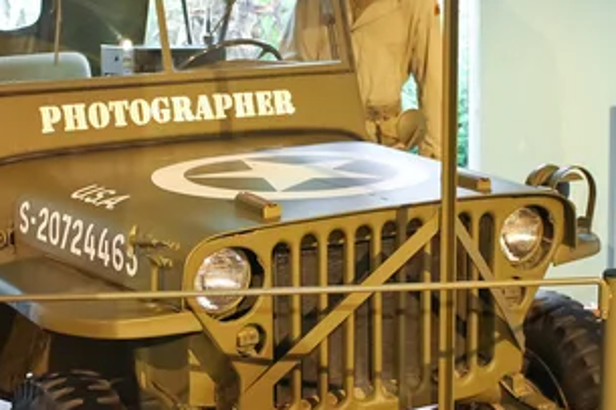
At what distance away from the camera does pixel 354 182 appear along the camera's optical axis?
3627 millimetres

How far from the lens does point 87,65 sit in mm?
4317

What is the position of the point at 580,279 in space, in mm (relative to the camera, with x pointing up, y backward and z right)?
(-155, -2864, 566)

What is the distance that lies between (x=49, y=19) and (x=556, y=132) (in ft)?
11.4

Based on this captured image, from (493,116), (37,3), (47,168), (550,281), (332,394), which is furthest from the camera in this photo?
(493,116)

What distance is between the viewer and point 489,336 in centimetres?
357

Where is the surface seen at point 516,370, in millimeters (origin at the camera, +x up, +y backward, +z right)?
(-436, -3631, 548)

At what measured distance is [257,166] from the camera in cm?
381

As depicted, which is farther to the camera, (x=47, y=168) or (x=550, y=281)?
(x=47, y=168)

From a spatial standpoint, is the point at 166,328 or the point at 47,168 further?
the point at 47,168

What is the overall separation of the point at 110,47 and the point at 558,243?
155cm

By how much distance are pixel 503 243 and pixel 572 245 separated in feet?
0.77

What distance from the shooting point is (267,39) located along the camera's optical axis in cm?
457

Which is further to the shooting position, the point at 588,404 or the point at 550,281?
the point at 588,404

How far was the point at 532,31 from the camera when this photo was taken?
7053mm

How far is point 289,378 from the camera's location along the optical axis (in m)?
3.32

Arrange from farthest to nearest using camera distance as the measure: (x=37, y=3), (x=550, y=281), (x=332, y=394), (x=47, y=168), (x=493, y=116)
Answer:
1. (x=493, y=116)
2. (x=37, y=3)
3. (x=47, y=168)
4. (x=332, y=394)
5. (x=550, y=281)

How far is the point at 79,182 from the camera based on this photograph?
3.88 m

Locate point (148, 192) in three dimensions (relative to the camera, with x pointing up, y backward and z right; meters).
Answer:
(0.03, -3.62, -0.42)

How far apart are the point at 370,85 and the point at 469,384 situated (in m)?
2.14

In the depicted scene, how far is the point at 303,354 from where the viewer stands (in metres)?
3.24

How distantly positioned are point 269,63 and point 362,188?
1026 millimetres

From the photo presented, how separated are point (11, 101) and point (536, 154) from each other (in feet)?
12.1
